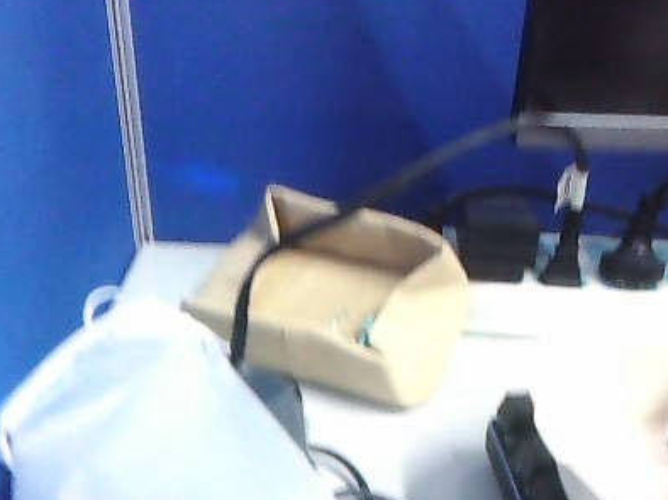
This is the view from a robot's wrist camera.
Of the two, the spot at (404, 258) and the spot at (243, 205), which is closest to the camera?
the spot at (404, 258)
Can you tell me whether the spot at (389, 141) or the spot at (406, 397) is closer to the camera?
the spot at (406, 397)
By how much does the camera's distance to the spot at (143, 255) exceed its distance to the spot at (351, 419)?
174 mm
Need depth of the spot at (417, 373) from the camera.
401 mm
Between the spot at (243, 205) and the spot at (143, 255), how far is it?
81 mm
